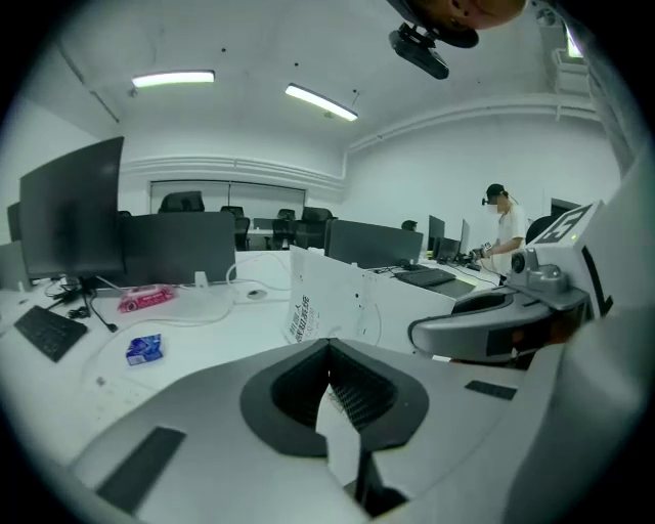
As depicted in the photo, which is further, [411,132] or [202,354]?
[411,132]

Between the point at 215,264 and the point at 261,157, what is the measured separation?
10.563 ft

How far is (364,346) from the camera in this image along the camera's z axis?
9.1 centimetres

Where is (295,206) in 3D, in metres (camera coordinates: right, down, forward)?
(-0.855, -1.530, 3.862)

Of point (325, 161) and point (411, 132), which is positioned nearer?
point (411, 132)

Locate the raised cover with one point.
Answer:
[322,298]

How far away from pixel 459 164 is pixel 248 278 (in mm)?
2971

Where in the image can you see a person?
[504, 221]

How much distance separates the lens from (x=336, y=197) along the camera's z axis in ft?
13.476

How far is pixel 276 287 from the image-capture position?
54.0cm

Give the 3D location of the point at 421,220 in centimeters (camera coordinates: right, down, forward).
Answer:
(156.2, -73.7, 231.3)

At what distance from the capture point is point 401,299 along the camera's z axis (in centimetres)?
12.4

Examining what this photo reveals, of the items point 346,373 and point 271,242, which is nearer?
point 346,373

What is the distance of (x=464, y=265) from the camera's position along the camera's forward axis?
132.4 centimetres

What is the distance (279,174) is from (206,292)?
3.359 metres

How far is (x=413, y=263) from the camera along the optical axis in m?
1.068

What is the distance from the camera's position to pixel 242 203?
3187mm

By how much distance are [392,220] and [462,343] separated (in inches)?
121.26

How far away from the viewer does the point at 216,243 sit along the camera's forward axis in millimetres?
449
